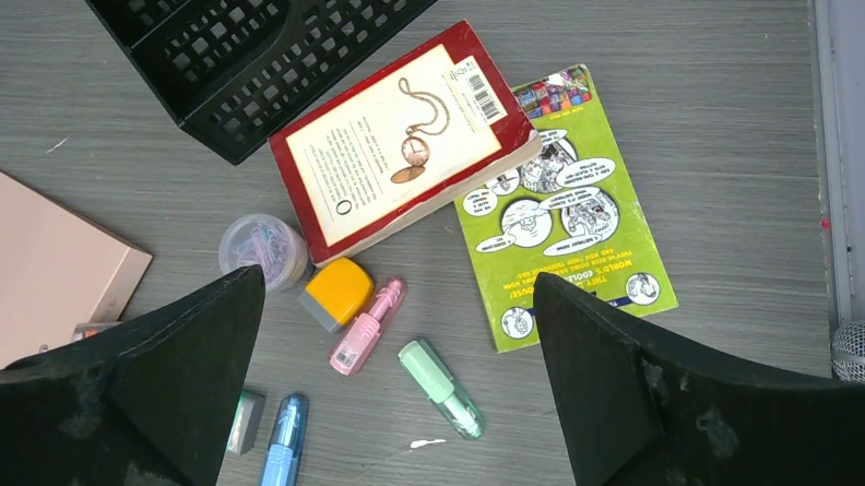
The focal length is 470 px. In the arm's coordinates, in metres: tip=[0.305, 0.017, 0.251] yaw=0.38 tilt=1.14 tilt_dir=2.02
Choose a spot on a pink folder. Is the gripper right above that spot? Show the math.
Pink folder: pixel (39, 274)
Where the gripper would land: (442, 323)
Error right in the image ≈ -0.360 m
Error up in the image ≈ 0.040 m
Image right, in the arm's axes = (cos(yaw), sin(yaw)) = (cos(0.38), sin(0.38)) = (0.929, 0.371)
Image up, in the arm's axes = (-sin(yaw), cos(yaw)) = (-0.371, 0.929)
Move = error right · image right + error up · image up = -0.360 · (0.929, 0.371) + 0.040 · (-0.371, 0.929) = (-0.349, -0.096) m
Target = tip + move = (0.305, 0.017) + (-0.349, -0.096) = (-0.044, -0.079) m
Length of the move = √((-0.349)² + (-0.096)²) = 0.362 m
Lined up (within 0.02 m)? 0.362 ≥ 0.02, so no
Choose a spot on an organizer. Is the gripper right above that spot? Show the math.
Organizer: pixel (243, 35)
Where the gripper would land: (442, 323)
Error right in the image ≈ -0.181 m
Error up in the image ≈ 0.262 m
Image right, in the arm's axes = (cos(yaw), sin(yaw)) = (cos(0.38), sin(0.38)) = (0.929, 0.371)
Image up, in the arm's axes = (-sin(yaw), cos(yaw)) = (-0.371, 0.929)
Move = error right · image right + error up · image up = -0.181 · (0.929, 0.371) + 0.262 · (-0.371, 0.929) = (-0.265, 0.176) m
Target = tip + move = (0.305, 0.017) + (-0.265, 0.176) = (0.040, 0.193) m
Length of the move = √((-0.265)² + 0.176²) = 0.318 m
Lined up (within 0.02 m)? 0.318 ≥ 0.02, so no
